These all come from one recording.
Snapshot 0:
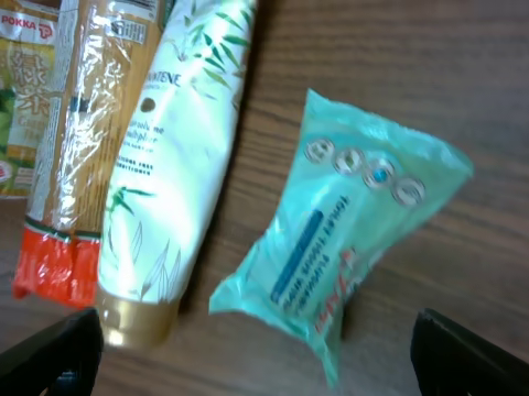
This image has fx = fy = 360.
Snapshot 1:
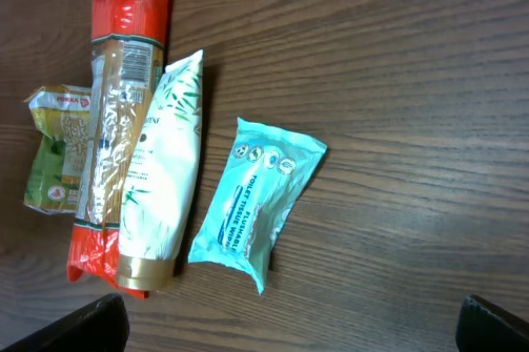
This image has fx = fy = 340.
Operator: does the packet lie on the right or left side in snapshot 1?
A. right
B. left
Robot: B
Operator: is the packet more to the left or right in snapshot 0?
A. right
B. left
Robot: A
